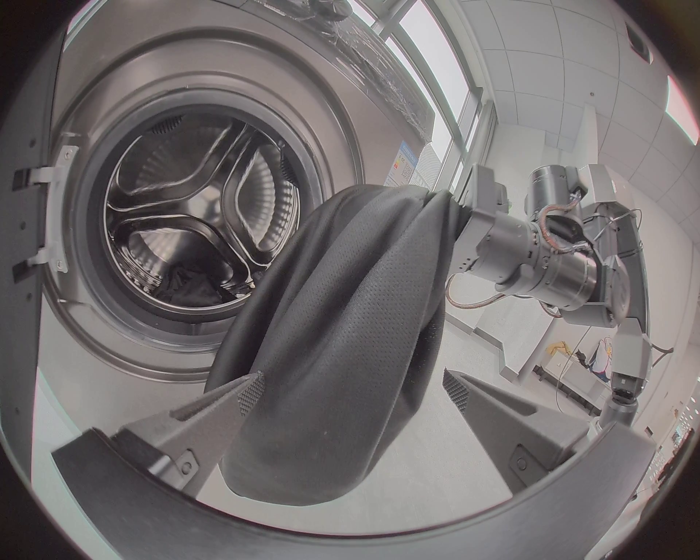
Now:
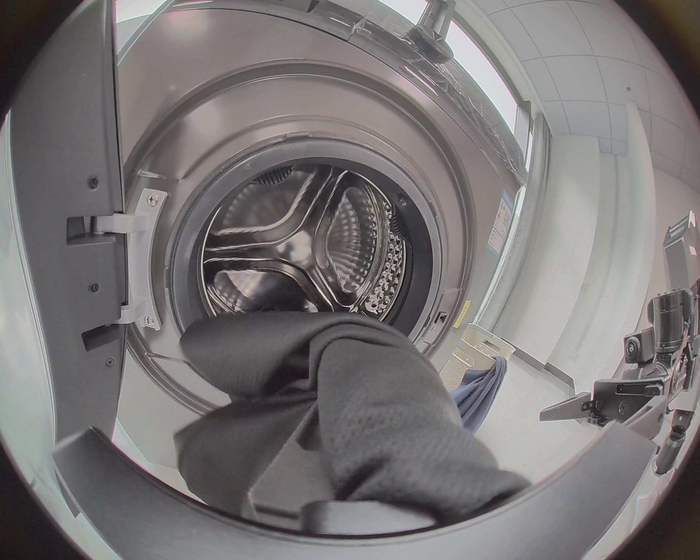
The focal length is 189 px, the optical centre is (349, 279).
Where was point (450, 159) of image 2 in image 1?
[333, 105]
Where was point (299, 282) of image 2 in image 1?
[211, 240]
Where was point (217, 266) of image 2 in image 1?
[130, 227]
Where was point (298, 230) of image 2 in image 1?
[206, 185]
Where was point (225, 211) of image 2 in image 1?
[137, 169]
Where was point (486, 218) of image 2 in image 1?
[378, 166]
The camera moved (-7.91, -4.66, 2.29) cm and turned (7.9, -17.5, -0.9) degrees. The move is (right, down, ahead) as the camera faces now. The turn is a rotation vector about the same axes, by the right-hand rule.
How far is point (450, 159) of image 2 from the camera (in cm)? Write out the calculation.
In image 1: (333, 105)
Lens distortion: too large to triangulate
Depth by eye ≈ 19.1 cm
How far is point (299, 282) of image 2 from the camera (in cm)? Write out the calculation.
In image 1: (211, 240)
Lens distortion: too large to triangulate
Depth by eye ≈ 47.0 cm
